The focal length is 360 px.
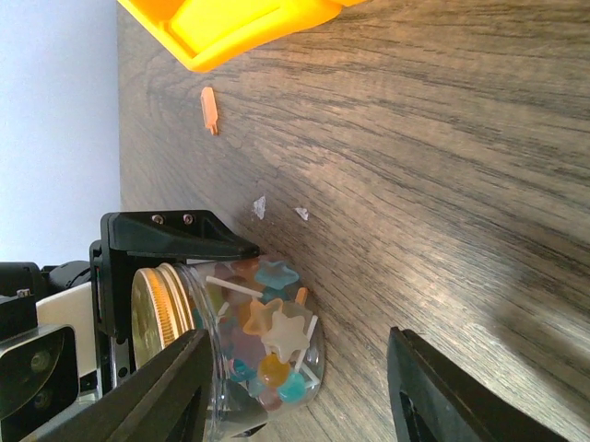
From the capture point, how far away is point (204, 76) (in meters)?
0.259

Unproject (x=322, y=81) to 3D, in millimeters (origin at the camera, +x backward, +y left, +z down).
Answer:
(-148, -12, -58)

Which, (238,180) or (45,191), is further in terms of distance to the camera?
(45,191)

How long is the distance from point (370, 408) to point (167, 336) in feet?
0.276

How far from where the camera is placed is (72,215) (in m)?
0.667

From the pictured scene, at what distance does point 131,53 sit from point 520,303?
521mm

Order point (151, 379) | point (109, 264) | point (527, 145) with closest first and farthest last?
point (151, 379) → point (527, 145) → point (109, 264)

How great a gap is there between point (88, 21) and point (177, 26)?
1.748ft

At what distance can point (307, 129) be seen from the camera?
0.525 ft

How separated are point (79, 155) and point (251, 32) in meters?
0.623

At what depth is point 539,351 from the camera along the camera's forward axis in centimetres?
8.7

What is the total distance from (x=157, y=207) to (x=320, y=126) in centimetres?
31.4

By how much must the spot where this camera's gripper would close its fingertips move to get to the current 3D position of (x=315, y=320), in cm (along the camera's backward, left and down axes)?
(-6.7, -0.9, 1.1)

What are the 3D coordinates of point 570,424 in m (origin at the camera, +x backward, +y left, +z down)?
(-0.083, -0.065, 0.048)

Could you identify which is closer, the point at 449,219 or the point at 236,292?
the point at 449,219

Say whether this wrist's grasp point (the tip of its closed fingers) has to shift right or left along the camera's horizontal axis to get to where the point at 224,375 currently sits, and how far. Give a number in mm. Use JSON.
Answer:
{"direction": "left", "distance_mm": 28}

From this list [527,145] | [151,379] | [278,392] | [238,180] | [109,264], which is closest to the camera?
[151,379]

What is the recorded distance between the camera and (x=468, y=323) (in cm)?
10.2

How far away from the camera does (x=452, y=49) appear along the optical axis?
10.0cm

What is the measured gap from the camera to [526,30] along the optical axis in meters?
0.084

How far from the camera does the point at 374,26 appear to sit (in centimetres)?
12.3

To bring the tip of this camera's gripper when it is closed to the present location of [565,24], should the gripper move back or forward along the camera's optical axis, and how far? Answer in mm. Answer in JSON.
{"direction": "back", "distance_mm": 17}

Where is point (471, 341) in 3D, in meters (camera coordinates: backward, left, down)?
(-0.102, -0.051, 0.035)

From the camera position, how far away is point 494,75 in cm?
9.1

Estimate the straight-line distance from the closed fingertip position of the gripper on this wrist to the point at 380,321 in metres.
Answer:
0.048

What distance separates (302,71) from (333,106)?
28mm
